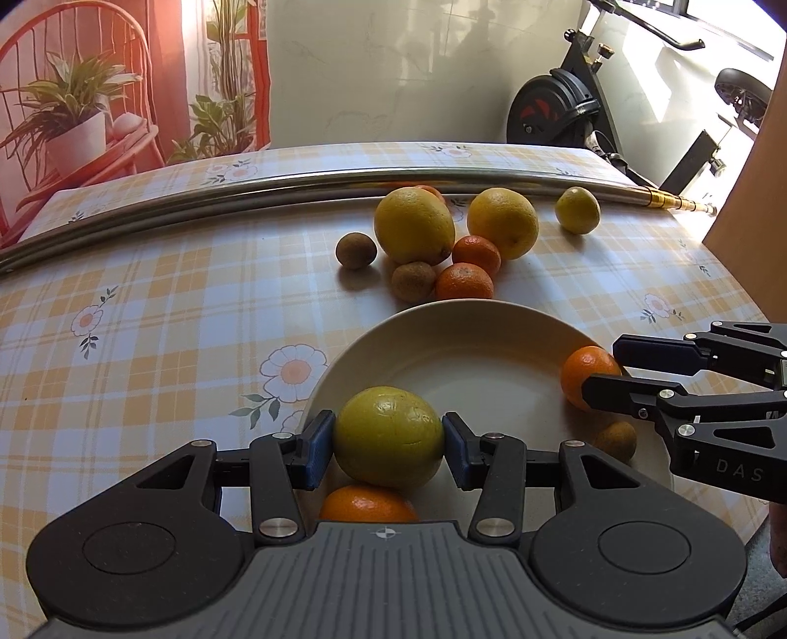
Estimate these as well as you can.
Input: Relative to the camera, where is the kiwi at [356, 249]? Axes are x forward, y left, z up; units are centimeters.
Output: 25.1, 2.0, 5.8
Input: What are the coordinates, in centimeters, of the lemon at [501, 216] in a camera-centered frame with axes x forward, y left, z up?
Output: 25.1, -8.4, 8.5
